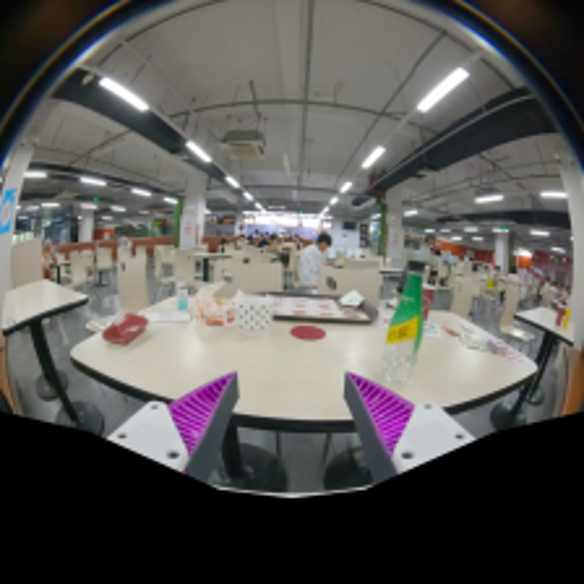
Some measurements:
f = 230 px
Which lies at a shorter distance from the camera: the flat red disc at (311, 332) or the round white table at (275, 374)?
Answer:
round white table
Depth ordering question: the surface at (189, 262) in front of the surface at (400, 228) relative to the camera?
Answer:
Yes
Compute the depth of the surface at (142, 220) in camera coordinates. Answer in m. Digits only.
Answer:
6.52
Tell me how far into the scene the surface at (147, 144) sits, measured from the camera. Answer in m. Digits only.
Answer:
3.21
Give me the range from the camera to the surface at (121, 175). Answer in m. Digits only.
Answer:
4.42
